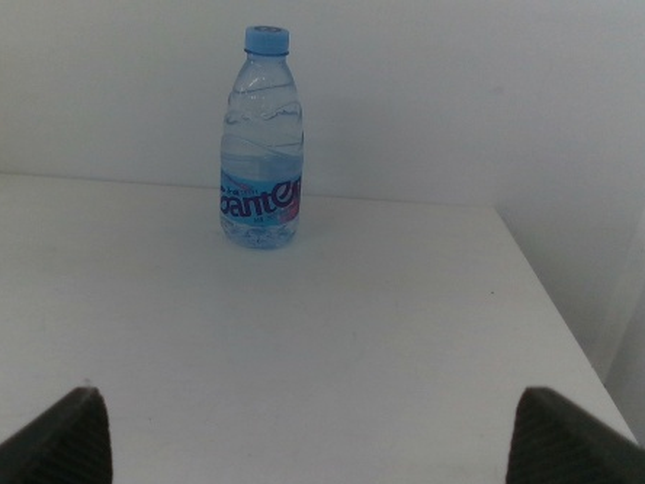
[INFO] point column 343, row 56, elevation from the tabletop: 0.136 meters
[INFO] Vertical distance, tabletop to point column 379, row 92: 0.107 meters
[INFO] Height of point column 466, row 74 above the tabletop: 0.128 meters
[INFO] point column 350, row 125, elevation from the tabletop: 0.075 meters
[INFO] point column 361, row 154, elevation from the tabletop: 0.047 meters
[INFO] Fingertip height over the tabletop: 0.163 meters
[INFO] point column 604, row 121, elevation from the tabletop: 0.095 meters
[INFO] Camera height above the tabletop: 0.247 meters
